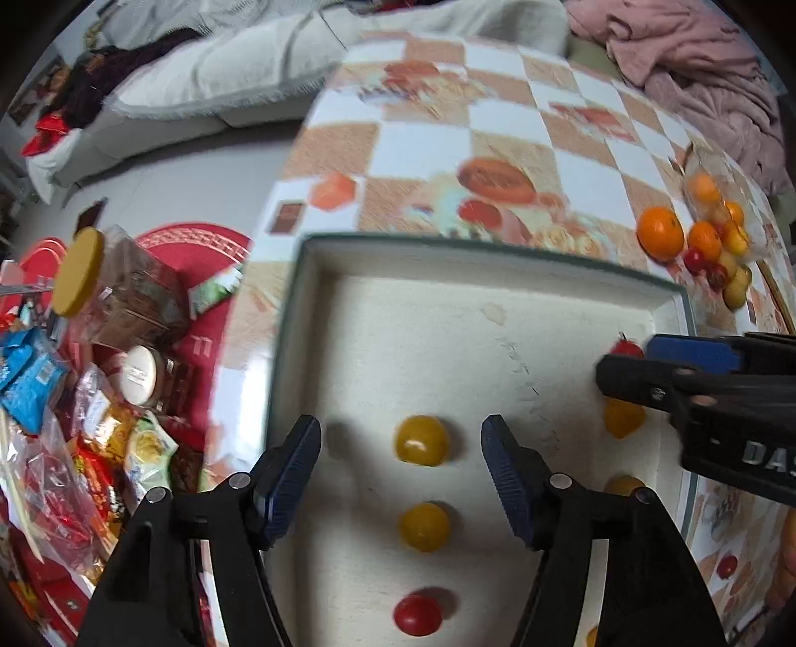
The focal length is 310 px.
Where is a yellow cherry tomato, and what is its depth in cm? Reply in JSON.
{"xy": [421, 439], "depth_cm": 11.1}
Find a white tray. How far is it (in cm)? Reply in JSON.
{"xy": [393, 329], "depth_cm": 14.4}
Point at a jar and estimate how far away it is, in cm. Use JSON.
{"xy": [155, 380], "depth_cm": 26.6}
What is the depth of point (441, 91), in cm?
20.1
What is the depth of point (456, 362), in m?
0.14
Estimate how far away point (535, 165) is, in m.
0.18
